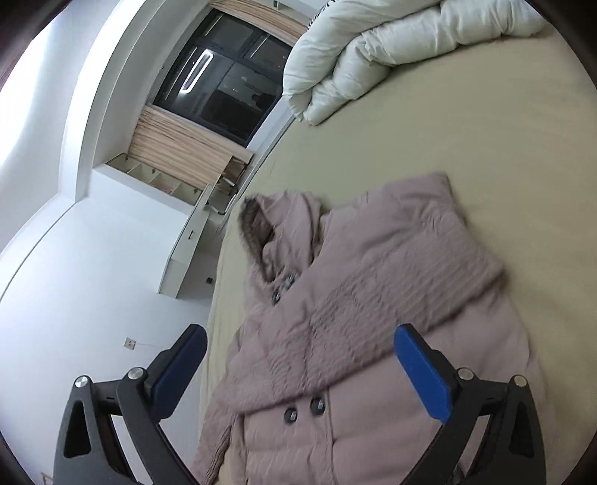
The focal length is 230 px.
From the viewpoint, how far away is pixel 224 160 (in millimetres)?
2682

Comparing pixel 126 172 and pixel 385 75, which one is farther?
pixel 126 172

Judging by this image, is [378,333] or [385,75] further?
[385,75]

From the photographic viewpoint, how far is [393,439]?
12.3cm

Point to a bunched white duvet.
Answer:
(373, 48)

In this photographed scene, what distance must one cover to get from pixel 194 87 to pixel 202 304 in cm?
269.4

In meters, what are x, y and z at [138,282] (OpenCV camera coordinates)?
(-1.507, 0.228, 1.747)

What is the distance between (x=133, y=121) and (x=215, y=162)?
1326 millimetres

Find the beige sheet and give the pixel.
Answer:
(485, 142)

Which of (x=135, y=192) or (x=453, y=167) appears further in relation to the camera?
(x=135, y=192)

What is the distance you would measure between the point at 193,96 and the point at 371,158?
3045 mm

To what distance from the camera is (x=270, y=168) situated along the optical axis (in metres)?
1.121

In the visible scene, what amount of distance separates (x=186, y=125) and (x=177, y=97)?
48.5 centimetres

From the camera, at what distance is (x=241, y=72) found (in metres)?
2.130

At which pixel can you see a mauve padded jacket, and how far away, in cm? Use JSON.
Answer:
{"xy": [373, 284], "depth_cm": 19.6}

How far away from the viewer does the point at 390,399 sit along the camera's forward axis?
14.7cm

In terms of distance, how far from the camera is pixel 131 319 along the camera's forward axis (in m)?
1.493

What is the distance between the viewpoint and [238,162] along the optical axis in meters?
2.719

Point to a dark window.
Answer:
(224, 82)

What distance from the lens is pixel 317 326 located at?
0.819 ft

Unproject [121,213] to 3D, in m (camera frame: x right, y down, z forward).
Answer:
(-2.058, -0.518, 2.029)
